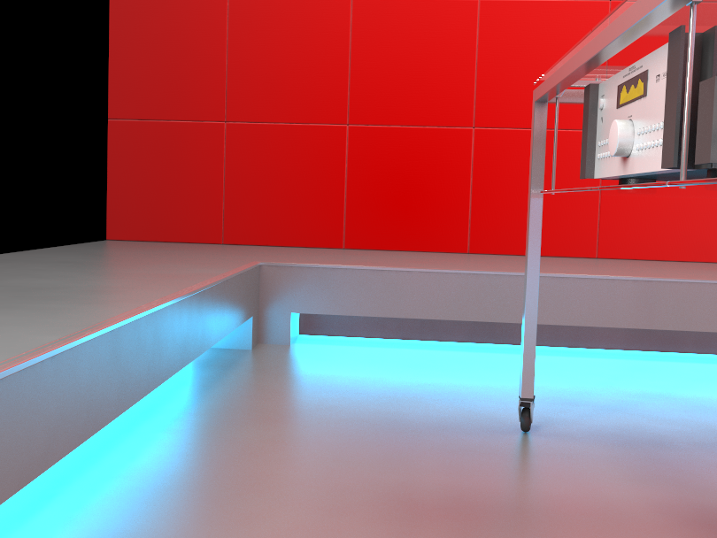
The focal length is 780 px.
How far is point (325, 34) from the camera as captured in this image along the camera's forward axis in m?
3.11

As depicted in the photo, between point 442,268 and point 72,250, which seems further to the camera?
point 72,250

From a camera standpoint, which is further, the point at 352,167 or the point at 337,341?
the point at 352,167

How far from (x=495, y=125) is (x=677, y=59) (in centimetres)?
234

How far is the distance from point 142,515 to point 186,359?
20.9 inches

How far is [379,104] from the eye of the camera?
312 centimetres

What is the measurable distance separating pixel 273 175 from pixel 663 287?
1558 mm

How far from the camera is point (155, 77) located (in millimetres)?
3163

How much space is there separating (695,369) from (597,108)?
1357 millimetres

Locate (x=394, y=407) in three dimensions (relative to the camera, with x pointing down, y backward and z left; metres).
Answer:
(0.30, -1.74, -0.08)

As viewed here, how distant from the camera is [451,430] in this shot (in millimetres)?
1580

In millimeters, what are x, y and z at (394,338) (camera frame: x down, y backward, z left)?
(228, -2591, -117)

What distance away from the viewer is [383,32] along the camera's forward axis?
3093mm

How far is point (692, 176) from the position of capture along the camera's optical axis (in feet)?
3.33

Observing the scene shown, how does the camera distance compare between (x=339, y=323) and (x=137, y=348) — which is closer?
(x=137, y=348)

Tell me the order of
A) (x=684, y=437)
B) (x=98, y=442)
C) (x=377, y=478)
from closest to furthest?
1. (x=377, y=478)
2. (x=98, y=442)
3. (x=684, y=437)

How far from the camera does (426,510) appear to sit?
3.84 ft

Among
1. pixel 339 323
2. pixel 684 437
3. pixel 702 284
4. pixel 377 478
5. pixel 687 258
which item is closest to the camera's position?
pixel 377 478

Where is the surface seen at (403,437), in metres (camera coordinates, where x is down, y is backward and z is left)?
(0.32, -1.52, -0.09)

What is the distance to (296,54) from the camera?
312 cm

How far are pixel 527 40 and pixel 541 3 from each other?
147mm

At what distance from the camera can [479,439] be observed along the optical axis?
153 cm

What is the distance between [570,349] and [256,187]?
1399 mm
